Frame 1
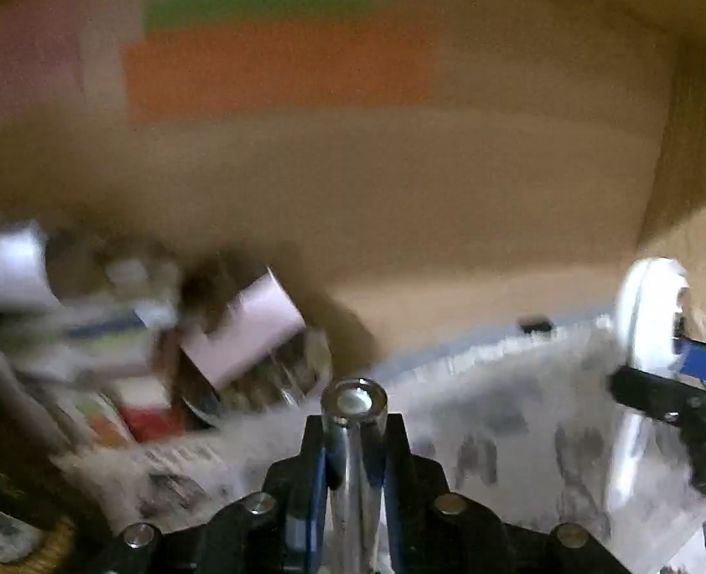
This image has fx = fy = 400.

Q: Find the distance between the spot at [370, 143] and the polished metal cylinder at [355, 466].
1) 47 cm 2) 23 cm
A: 2) 23 cm
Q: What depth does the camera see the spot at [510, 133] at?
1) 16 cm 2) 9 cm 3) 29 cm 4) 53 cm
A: 3) 29 cm
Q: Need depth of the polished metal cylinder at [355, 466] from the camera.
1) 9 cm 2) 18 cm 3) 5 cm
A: 1) 9 cm
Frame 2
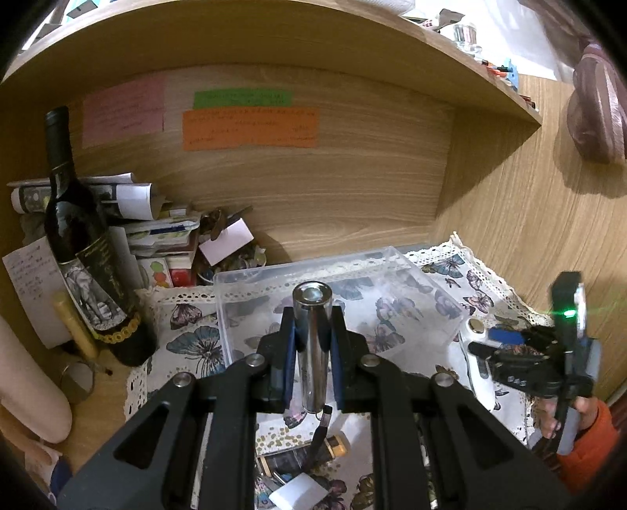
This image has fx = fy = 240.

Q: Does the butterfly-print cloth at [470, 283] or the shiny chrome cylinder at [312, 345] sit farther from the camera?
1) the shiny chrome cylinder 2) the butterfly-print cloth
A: 2) the butterfly-print cloth
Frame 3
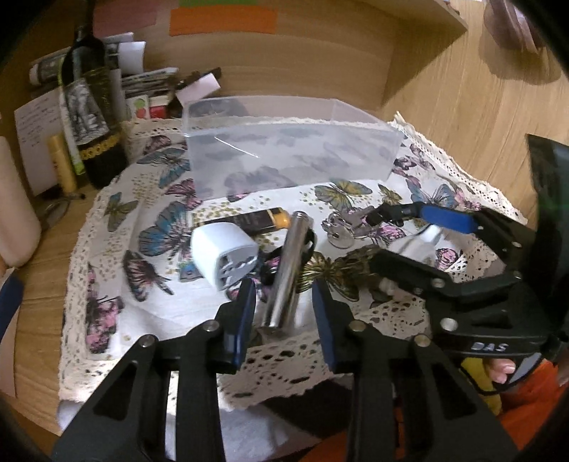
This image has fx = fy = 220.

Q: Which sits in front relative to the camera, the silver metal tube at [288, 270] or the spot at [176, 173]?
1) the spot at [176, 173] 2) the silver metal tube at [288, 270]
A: 2) the silver metal tube at [288, 270]
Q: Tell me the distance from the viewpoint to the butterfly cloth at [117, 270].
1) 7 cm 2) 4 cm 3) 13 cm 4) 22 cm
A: 3) 13 cm
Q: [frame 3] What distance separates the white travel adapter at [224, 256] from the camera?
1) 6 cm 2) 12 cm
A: 2) 12 cm
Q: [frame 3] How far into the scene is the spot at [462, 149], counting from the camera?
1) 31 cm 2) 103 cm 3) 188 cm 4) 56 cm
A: 1) 31 cm
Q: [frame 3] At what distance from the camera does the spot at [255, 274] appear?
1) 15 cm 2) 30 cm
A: 1) 15 cm
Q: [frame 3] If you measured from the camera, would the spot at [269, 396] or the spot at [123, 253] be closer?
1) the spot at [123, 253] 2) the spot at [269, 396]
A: 2) the spot at [269, 396]
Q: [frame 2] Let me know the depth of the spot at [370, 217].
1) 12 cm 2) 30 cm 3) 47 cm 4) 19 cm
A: 3) 47 cm
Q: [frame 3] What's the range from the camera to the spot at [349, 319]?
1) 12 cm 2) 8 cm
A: 2) 8 cm
